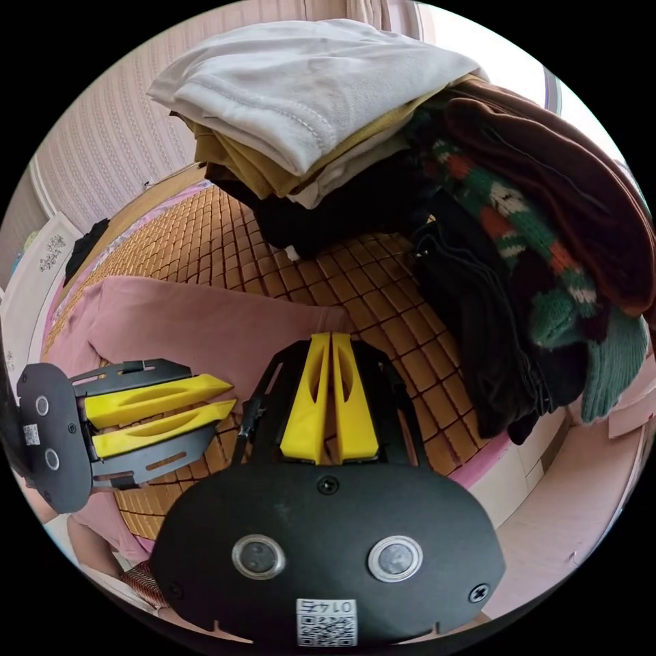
Answer this for the image: point (222, 348) closer to the camera than point (220, 212)?
[A] Yes
[B] No
-> [A] Yes
At what distance from the camera does point (490, 251) appear?
[A] 19 cm
[B] 12 cm
-> [B] 12 cm
How much distance separates the camera from point (450, 224)?
[A] 10 cm
[B] 25 cm
[C] 16 cm
-> [C] 16 cm
What's the camera depth reading for point (323, 221)?
[A] 23 cm
[B] 16 cm
[C] 33 cm
-> [A] 23 cm
